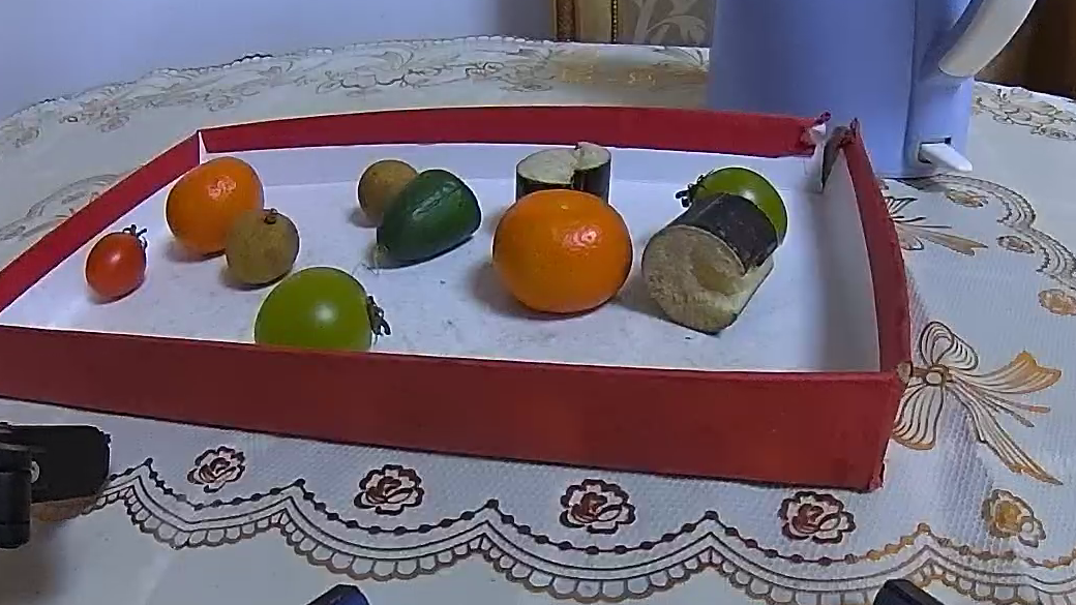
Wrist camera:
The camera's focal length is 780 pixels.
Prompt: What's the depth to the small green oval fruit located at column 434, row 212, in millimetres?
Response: about 266 mm

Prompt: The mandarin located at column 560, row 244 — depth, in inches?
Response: about 9.1 in

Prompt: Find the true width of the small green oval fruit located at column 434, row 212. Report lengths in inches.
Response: about 1.6 in

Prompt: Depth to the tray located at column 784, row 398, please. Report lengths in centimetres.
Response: about 16.8 cm

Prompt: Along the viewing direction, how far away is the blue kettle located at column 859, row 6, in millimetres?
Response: about 311 mm

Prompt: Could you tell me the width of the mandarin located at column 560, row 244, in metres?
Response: about 0.044 m

